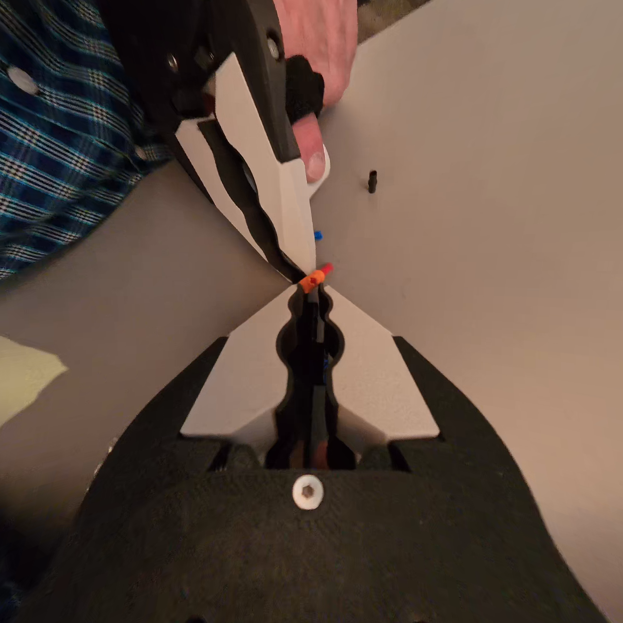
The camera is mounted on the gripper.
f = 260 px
[INFO] depth at the red pin @ (326, 268): 0.16 metres.
[INFO] nearer the camera, the point at (82, 316) or the point at (282, 467): The point at (282, 467).
[INFO] 3D distance between the red pin @ (326, 268) and the plaid sleeve @ (57, 152): 0.17 metres.
[INFO] distance from camera to the point at (197, 386): 0.08 metres.
[INFO] measured depth of the point at (408, 140): 0.18 metres.
[INFO] the plaid sleeve @ (57, 152) depth (from camera): 0.15 metres.
[INFO] the point at (610, 307) z distance from camera: 0.14 metres.
